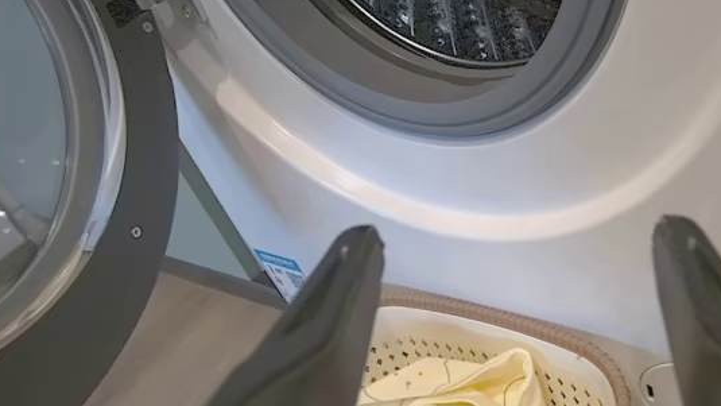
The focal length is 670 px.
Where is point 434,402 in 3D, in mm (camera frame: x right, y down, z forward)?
(54, 145, 484)

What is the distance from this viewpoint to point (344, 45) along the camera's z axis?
0.48 metres

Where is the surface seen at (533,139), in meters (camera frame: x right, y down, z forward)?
(0.105, -0.038, 0.392)

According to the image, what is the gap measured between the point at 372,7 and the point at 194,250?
41.8 cm

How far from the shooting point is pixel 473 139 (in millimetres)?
428

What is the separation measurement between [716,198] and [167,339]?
0.76 metres

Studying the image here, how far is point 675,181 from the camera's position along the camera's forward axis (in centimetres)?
32.1

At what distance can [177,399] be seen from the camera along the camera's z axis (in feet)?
2.72

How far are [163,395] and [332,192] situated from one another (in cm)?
43.2

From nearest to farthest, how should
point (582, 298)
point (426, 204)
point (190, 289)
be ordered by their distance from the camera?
point (582, 298), point (426, 204), point (190, 289)

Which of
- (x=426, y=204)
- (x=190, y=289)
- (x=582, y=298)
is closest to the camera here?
(x=582, y=298)

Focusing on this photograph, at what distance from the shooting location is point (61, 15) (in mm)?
461

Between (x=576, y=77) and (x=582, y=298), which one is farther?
(x=582, y=298)

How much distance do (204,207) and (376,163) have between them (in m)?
0.28

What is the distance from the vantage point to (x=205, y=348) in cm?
87.7

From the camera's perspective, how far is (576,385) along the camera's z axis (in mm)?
477

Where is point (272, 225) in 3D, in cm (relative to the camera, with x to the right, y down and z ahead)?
(-7.9, 2.1, 65.0)

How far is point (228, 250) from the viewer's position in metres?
0.77

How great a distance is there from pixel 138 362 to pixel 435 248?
1.775ft

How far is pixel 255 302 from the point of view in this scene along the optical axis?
0.91 metres

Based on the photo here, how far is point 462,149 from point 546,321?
0.15 metres

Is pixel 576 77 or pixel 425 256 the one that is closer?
pixel 576 77
